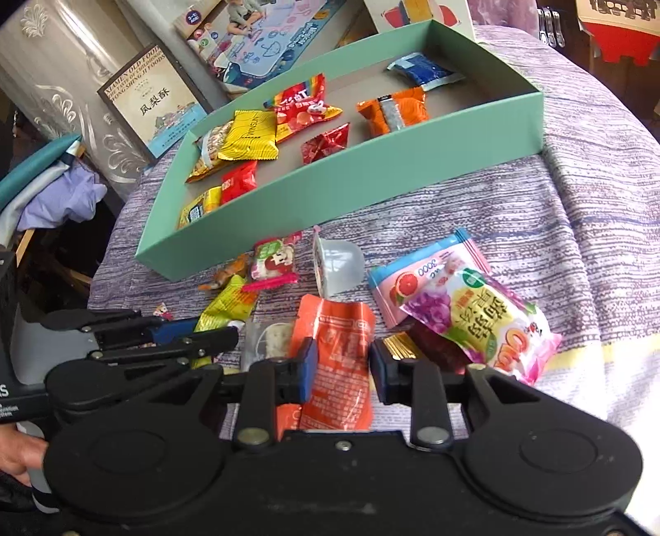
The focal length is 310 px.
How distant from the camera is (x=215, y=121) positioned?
37.3 centimetres

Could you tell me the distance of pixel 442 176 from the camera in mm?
216

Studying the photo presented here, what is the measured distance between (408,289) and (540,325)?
80mm

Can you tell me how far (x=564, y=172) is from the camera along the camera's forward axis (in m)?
0.172

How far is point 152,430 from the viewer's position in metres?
0.050

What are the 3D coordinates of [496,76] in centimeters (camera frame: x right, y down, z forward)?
(13.8, -17.5, 20.7)

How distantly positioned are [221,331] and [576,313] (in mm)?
227

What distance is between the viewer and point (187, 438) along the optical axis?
5.0 centimetres

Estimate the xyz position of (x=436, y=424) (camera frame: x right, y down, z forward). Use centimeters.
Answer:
(2.1, 3.3, 5.9)

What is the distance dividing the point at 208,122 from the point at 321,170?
288 mm

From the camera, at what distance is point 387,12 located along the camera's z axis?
0.304m

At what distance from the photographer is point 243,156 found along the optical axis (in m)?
0.316

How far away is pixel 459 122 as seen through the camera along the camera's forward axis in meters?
0.174

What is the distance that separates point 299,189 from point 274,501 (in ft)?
0.661

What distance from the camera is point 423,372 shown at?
0.087 meters

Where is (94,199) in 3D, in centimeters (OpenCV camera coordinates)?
(-41.7, -12.2, 38.4)

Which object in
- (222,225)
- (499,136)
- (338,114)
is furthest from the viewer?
(338,114)

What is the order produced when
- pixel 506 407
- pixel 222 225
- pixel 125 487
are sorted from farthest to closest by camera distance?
1. pixel 222 225
2. pixel 506 407
3. pixel 125 487

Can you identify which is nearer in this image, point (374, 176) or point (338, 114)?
point (374, 176)

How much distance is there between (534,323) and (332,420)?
4.45 inches

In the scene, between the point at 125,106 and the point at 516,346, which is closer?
the point at 516,346

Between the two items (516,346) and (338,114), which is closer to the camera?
(516,346)

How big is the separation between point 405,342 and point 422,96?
0.769 feet
